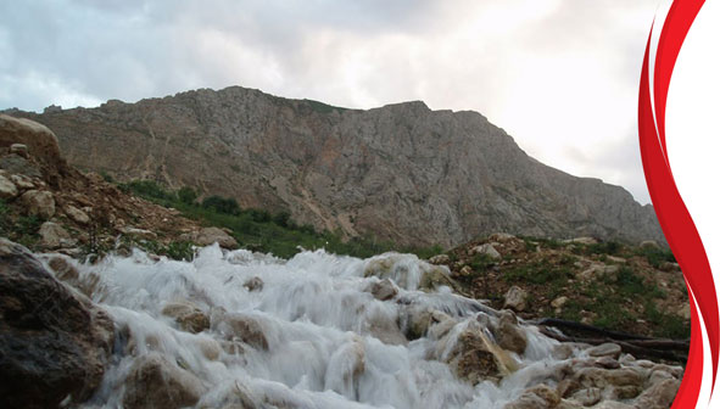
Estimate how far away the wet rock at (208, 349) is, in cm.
492.6
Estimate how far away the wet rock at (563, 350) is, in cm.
712.9
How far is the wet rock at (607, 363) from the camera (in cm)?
585.5
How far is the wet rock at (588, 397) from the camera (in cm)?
502.0
